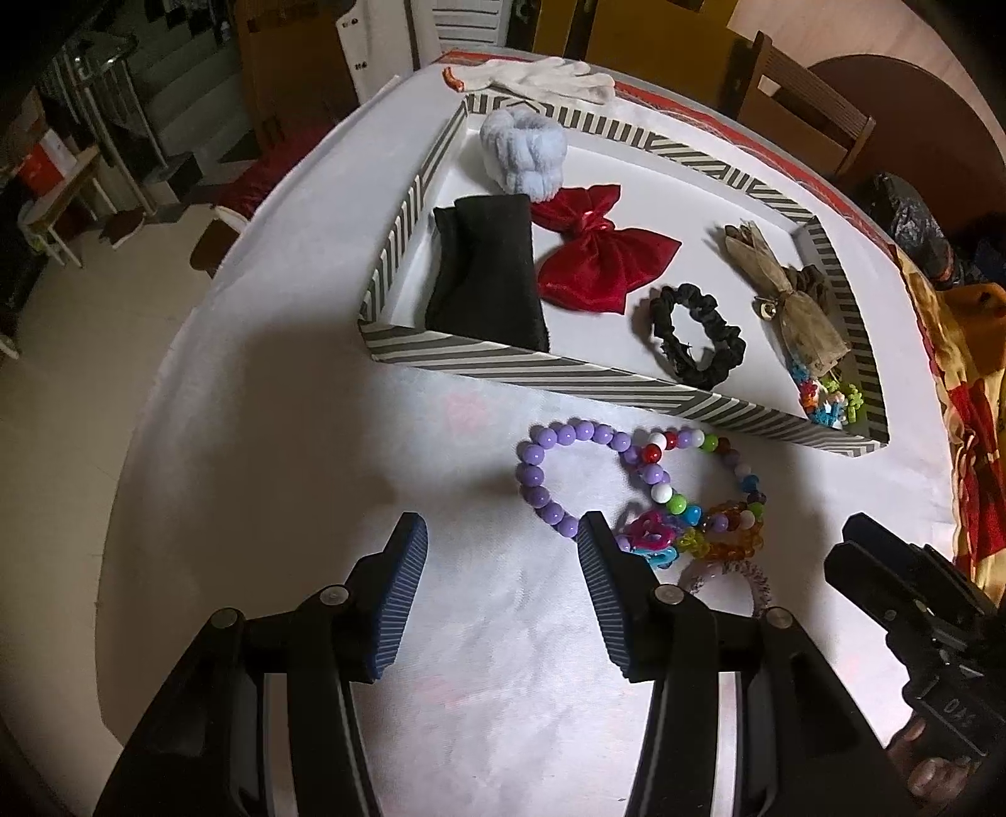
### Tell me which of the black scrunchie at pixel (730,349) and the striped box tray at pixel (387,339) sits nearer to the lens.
the striped box tray

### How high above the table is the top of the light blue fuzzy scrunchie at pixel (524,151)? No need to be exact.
~0.06 metres

